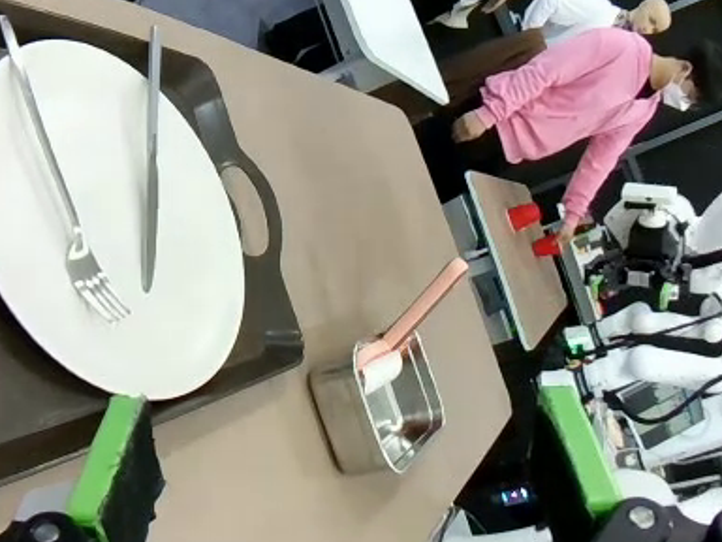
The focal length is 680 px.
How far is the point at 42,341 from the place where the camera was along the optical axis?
34.0 cm

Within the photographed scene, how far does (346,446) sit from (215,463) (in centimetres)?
16.0

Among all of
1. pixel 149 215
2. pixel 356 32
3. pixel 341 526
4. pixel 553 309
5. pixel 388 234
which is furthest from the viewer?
pixel 553 309

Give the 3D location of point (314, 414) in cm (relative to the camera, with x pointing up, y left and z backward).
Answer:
(-13.1, 4.1, -61.0)

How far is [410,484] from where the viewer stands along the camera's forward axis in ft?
2.42

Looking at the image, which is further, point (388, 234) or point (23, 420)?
point (388, 234)

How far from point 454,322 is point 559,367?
1394mm

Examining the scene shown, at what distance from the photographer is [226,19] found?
8.415 ft

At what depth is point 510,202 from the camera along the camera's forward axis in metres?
2.50

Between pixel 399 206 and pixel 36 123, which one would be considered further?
pixel 399 206

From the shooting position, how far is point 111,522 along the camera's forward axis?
0.11m

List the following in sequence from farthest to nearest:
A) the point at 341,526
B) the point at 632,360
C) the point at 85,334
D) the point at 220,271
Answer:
1. the point at 632,360
2. the point at 341,526
3. the point at 220,271
4. the point at 85,334

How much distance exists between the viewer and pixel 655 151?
4353mm

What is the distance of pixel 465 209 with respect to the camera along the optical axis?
2117mm

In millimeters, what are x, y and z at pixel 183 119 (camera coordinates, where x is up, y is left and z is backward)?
(122, 144, -531)

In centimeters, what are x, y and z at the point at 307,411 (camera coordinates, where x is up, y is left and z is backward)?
(-12.6, 4.7, -60.5)

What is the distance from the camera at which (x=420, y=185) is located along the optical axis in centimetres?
116.2

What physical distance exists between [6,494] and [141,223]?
0.22 m

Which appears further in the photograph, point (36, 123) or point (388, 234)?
point (388, 234)

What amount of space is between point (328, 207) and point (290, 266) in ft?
0.48

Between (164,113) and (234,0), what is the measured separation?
2.40 m

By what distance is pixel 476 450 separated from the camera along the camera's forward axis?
38.25 inches

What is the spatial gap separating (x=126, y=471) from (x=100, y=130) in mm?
380
